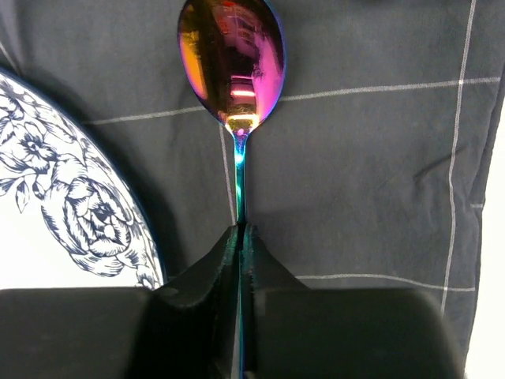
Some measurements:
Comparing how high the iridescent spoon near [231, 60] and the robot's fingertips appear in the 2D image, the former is higher.
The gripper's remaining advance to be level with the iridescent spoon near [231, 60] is 2.7 cm.
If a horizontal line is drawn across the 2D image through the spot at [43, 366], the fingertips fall above it.
